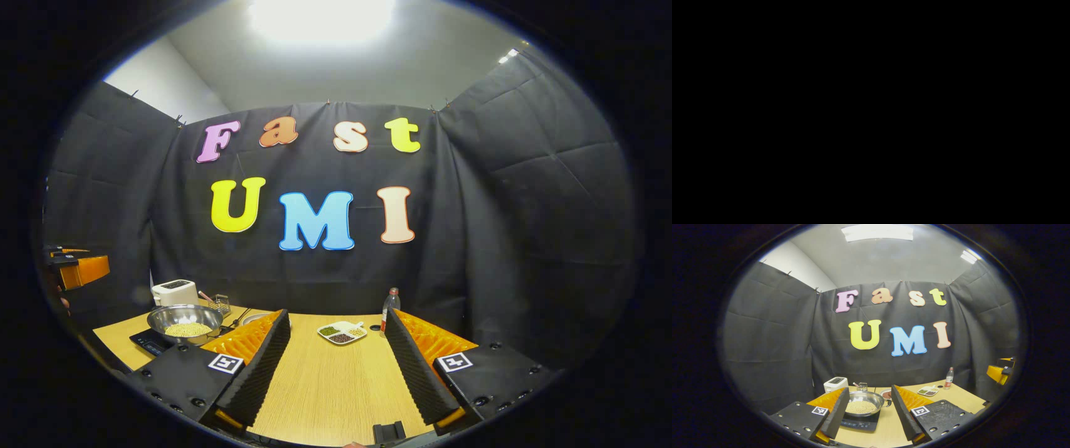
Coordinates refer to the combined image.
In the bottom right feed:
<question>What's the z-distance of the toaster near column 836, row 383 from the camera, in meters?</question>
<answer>0.646</answer>
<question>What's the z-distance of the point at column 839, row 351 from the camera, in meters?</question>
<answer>1.033</answer>
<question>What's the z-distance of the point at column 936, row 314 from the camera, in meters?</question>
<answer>0.956</answer>
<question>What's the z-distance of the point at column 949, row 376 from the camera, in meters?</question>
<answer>0.561</answer>
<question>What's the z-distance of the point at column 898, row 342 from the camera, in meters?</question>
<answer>0.965</answer>
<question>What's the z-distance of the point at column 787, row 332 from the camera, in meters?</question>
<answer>0.778</answer>
